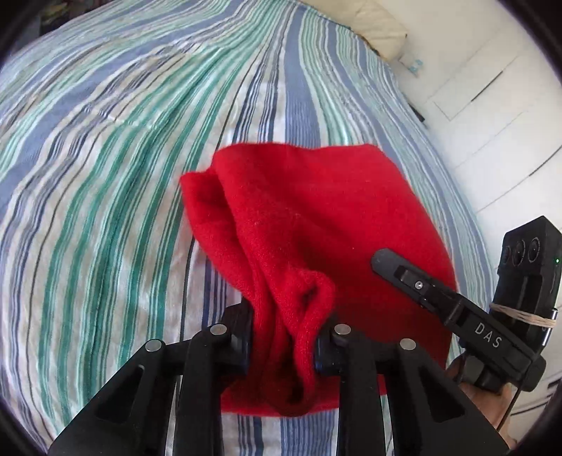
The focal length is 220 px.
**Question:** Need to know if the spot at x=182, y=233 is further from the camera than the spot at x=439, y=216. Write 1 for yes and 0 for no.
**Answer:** 0

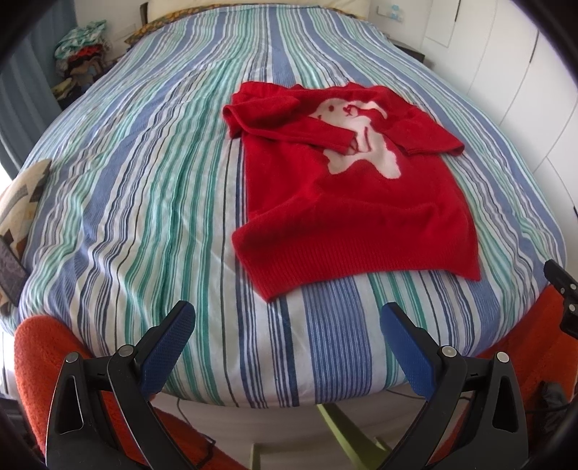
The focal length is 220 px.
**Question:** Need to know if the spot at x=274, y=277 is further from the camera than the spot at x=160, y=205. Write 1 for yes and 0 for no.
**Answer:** 0

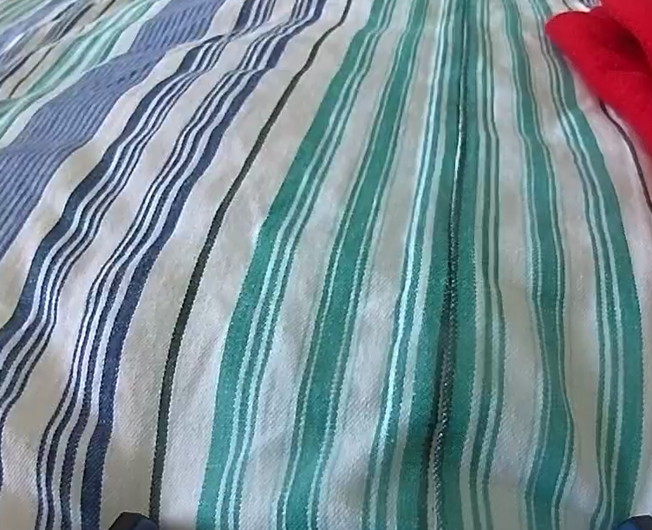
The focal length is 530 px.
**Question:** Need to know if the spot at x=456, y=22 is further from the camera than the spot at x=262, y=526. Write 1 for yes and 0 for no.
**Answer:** 1

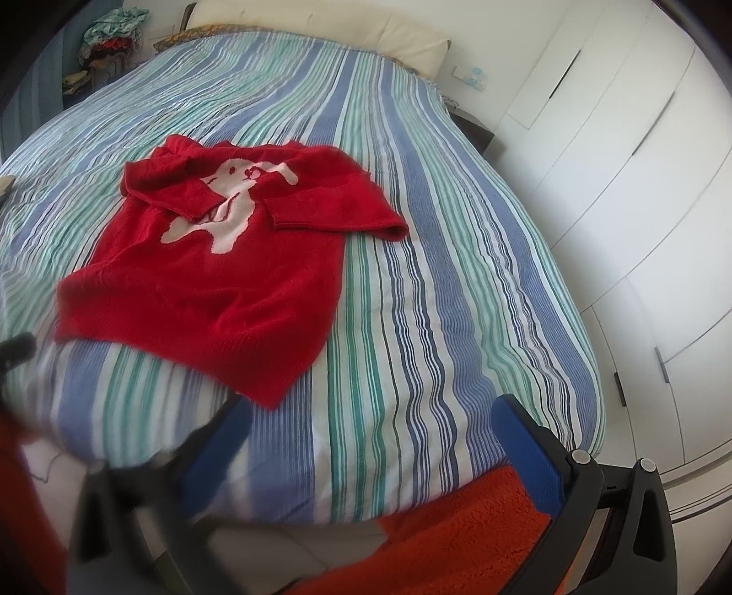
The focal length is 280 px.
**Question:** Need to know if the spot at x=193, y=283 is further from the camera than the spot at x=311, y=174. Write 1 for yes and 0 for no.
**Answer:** 0

